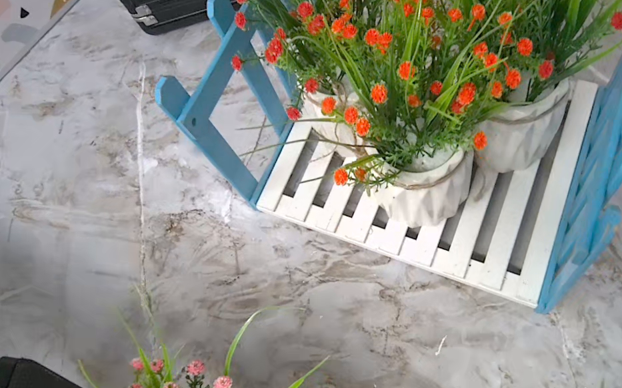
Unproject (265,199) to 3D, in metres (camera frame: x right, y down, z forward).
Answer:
(-0.041, 0.007, 0.451)

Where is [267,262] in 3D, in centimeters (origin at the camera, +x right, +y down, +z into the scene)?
(-3.9, 6.4, 44.3)

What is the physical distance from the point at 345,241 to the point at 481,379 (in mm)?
170

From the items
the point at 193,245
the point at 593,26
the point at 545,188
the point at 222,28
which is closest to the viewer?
the point at 593,26

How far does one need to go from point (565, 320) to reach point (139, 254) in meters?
0.414

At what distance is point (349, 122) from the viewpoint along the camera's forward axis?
320mm

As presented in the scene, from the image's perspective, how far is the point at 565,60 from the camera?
0.289 metres

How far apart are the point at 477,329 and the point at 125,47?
0.523m

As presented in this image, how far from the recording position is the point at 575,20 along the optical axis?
11.06 inches

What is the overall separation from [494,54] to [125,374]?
0.405m

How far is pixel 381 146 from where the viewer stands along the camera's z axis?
1.082 feet

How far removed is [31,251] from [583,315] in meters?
0.555

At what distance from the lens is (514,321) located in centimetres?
35.2

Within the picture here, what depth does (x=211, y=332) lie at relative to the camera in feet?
1.411

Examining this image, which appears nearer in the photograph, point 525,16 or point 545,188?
point 525,16

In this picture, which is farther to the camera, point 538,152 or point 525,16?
point 538,152

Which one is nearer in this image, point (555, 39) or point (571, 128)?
point (555, 39)

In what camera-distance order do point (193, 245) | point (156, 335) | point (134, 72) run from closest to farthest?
1. point (156, 335)
2. point (193, 245)
3. point (134, 72)

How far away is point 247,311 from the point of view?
428 millimetres

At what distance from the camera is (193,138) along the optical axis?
0.358 m

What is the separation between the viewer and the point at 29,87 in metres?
0.637

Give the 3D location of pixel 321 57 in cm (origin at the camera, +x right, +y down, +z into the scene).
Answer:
(1.0, -8.8, 33.5)

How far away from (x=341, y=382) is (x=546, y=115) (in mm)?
265
